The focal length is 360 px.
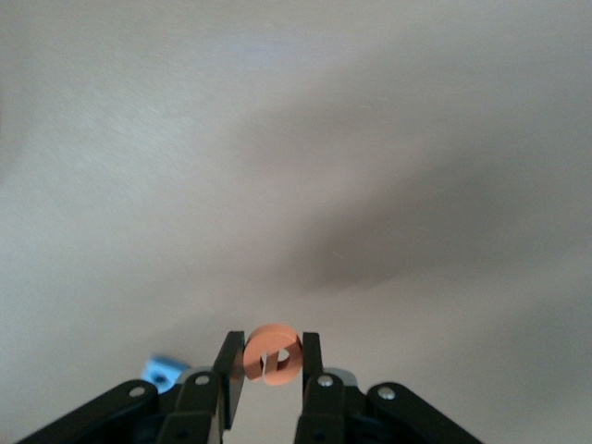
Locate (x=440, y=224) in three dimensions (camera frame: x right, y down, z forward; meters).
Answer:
(0.089, 0.001, 0.224)

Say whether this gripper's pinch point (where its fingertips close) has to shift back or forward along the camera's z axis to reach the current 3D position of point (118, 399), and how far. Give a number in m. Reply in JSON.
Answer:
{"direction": "back", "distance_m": 0.060}

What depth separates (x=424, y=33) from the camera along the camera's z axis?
192mm

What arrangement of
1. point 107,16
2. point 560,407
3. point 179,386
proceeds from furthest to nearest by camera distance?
point 560,407 > point 107,16 > point 179,386

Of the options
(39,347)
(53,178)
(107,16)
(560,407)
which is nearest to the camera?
(107,16)

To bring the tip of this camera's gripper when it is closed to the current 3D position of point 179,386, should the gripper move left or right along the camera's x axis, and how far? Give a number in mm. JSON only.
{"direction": "left", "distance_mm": 29}

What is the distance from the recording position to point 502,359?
0.26 meters

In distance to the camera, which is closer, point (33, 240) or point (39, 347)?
point (33, 240)

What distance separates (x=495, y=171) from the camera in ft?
0.71

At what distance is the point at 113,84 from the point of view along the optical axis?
0.20m

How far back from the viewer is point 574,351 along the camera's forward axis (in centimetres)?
25.6

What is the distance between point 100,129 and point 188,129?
1.97 inches

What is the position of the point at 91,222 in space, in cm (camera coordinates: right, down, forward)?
(-12.7, -0.1, 21.8)

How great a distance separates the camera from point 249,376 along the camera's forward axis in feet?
0.48

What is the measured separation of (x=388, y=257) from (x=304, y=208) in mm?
63

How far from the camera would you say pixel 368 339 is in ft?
0.81

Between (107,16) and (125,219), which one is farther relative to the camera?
(125,219)

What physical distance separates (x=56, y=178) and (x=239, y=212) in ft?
0.36

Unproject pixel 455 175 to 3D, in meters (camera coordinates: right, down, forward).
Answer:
(0.095, -0.029, 0.215)

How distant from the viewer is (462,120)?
0.675ft

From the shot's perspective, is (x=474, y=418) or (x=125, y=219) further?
(x=474, y=418)

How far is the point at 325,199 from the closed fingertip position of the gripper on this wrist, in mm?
95

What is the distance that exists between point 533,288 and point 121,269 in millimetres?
272

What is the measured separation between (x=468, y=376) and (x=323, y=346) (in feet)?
0.36

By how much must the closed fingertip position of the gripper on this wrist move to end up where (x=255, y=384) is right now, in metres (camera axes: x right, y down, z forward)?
(-0.020, 0.056, 0.092)

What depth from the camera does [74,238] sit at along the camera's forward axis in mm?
220

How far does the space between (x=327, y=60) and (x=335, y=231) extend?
0.324 ft
